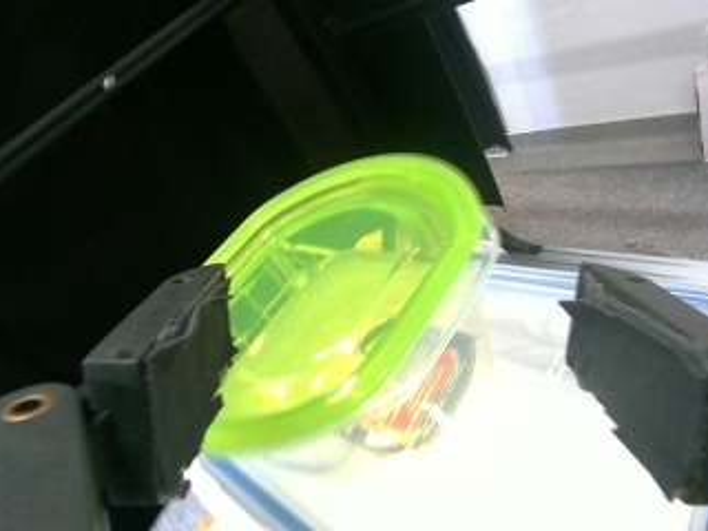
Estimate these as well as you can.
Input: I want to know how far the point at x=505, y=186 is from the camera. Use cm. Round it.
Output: Approx. 174 cm.
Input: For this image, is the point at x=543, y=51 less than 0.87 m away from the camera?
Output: No.
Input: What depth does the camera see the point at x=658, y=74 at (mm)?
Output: Approx. 1379 mm.
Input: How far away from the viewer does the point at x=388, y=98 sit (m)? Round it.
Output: Approx. 1.35 m.
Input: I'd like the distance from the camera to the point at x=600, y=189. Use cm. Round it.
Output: Approx. 149 cm.
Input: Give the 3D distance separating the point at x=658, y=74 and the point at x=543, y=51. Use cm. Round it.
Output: Approx. 35 cm.
